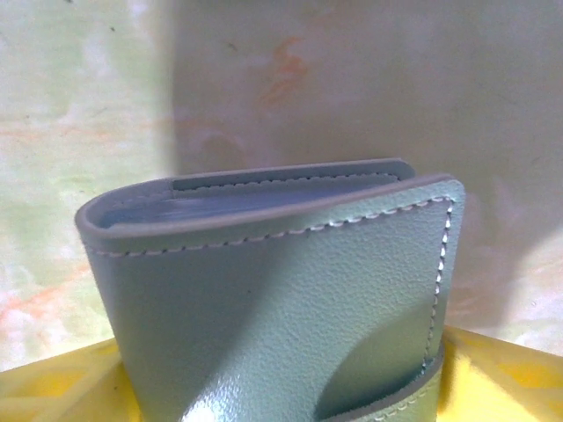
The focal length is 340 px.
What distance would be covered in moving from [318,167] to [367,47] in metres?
0.03

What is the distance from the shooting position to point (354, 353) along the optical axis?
0.06m

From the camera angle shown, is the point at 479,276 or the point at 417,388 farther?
the point at 479,276

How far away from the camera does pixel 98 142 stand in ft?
0.27

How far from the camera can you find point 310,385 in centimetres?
6.2

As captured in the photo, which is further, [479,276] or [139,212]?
[479,276]

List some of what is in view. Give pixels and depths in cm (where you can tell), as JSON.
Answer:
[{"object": "card holder", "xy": [290, 290], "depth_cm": 5.5}, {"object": "blue-grey inner panel", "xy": [220, 209]}]

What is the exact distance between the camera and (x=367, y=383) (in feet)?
0.21

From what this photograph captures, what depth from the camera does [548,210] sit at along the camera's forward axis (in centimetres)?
8.9

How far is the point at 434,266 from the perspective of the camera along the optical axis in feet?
0.20

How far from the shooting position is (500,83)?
0.08 meters

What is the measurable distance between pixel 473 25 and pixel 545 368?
2.93 inches

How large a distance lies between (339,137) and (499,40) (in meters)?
0.04

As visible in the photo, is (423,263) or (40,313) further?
(40,313)

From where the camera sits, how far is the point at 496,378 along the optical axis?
63mm

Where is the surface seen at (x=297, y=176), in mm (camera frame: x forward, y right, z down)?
(83, 3, -9)

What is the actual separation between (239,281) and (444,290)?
0.131ft

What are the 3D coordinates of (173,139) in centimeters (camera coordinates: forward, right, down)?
(8.2, -2.7, -1.7)
